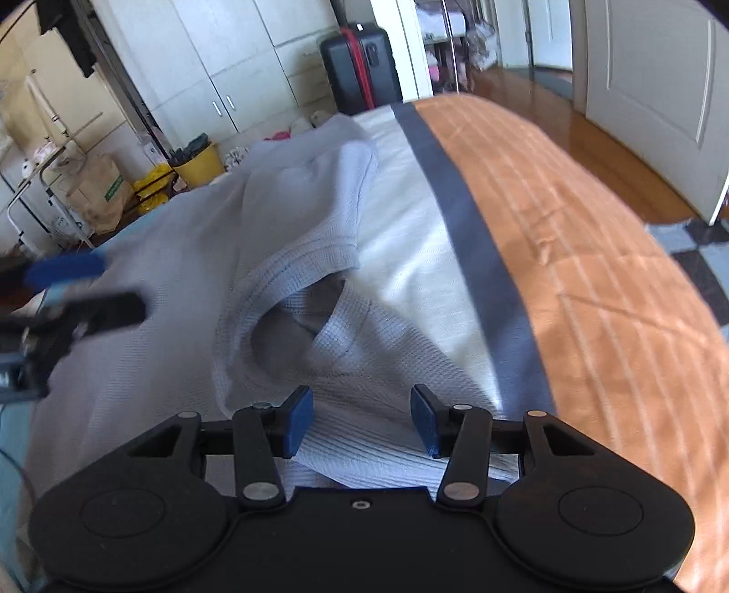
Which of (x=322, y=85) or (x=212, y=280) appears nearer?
(x=212, y=280)

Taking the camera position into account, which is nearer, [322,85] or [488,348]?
[488,348]

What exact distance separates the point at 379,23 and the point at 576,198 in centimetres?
104.9

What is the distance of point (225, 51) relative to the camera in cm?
121.7

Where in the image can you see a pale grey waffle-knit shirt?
[283,256]

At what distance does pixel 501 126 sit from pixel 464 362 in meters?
0.328

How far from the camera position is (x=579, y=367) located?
0.173 metres

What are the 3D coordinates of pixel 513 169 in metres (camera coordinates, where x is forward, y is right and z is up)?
(0.287, 0.150, 0.143)

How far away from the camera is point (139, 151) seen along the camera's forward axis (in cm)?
148.8

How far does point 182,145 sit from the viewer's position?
1.498 metres

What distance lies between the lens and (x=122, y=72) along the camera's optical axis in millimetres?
1048

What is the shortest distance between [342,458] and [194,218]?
11.97 inches

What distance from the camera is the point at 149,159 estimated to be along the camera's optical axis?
1.547 metres

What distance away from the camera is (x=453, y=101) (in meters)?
0.413

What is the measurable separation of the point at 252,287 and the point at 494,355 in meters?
0.145

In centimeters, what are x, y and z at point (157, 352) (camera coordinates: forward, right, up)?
(22.2, -15.2, -2.8)

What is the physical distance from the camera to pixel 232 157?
1506 millimetres

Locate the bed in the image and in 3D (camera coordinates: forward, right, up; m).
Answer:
[570,256], at (0.217, 0.157, 0.044)

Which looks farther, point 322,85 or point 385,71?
point 322,85
